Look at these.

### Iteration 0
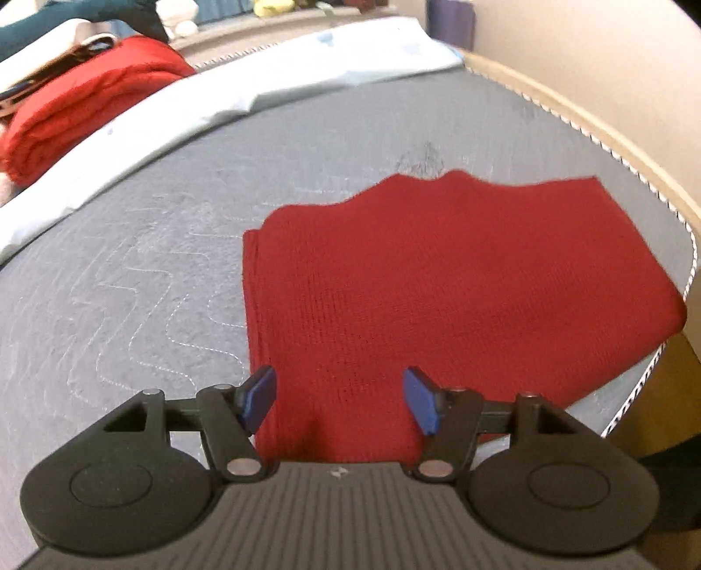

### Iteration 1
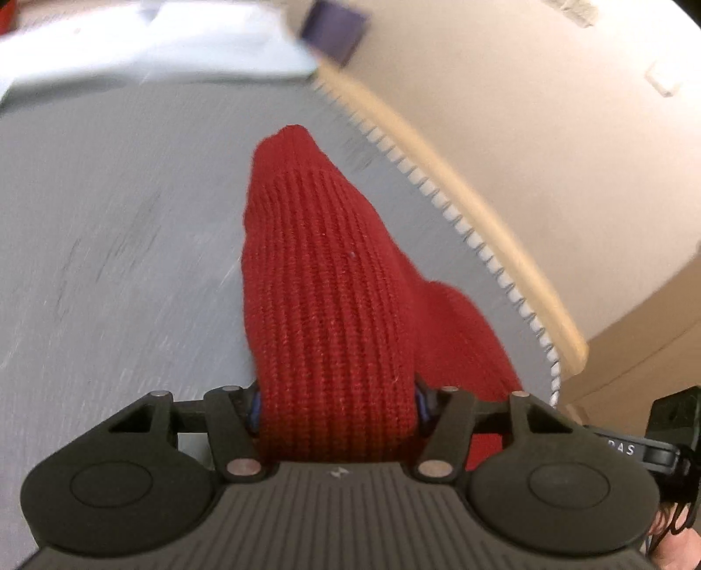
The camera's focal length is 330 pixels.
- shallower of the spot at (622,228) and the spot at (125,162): spot at (125,162)
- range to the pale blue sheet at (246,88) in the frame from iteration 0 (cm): 65.2
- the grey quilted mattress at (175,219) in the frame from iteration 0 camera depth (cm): 47.0
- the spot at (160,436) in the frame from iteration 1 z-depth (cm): 6.7
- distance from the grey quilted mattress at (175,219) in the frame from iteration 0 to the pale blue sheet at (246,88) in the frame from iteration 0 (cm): 41.9
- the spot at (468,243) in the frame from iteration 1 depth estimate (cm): 58.1
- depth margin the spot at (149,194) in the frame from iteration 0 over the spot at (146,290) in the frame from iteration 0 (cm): 12.4
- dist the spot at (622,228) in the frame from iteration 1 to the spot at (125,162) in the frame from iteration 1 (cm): 108.2
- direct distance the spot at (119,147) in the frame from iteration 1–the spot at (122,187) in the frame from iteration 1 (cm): 8.9
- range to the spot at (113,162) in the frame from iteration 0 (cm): 52.9
